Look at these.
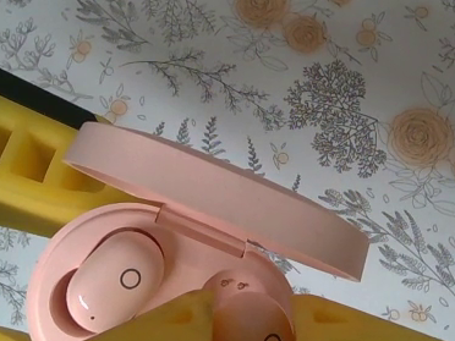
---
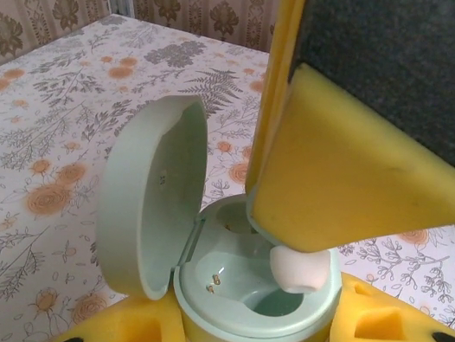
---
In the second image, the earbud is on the right.
